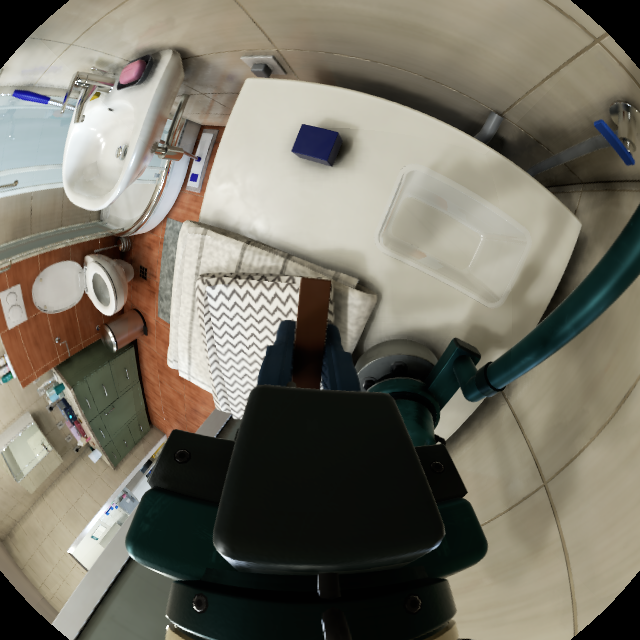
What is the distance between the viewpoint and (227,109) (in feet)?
2.278

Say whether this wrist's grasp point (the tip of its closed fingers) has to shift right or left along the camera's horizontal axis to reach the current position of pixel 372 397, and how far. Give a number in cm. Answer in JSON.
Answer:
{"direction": "right", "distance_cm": 1.9}

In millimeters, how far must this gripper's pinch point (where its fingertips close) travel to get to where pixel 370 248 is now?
200

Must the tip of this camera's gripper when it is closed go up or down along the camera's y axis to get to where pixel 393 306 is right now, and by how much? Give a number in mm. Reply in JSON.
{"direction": "up", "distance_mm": 28}

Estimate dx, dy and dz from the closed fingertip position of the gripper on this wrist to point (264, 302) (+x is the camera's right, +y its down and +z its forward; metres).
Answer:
(-0.064, -0.032, 0.146)

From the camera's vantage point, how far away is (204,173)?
1129mm

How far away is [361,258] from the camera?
32.7cm

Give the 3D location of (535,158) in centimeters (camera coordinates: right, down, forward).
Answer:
(43.0, -32.2, 27.4)

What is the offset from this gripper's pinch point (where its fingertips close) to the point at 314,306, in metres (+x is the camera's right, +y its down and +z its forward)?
(0.005, -0.016, -0.037)

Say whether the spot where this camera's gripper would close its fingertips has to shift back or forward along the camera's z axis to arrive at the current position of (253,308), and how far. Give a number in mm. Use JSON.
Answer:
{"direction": "forward", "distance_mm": 154}

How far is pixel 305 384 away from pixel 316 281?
0.188 ft

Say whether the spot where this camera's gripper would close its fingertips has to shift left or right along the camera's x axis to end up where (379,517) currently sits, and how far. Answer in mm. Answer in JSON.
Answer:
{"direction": "right", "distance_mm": 16}

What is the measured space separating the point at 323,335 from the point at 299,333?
13 mm

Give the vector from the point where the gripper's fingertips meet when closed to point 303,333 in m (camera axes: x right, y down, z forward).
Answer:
(-0.001, -0.002, -0.037)

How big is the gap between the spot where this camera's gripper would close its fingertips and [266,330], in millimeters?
174

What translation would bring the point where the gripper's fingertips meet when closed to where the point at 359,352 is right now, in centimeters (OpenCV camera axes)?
(7.1, 4.3, 21.5)

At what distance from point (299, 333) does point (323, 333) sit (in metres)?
0.013

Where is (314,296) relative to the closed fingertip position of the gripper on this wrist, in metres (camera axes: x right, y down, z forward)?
(0.005, -0.021, -0.038)

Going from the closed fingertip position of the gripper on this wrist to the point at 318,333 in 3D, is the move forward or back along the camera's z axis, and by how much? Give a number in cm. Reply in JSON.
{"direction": "back", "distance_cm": 3.6}

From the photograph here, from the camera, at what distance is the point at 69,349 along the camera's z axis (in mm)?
1202
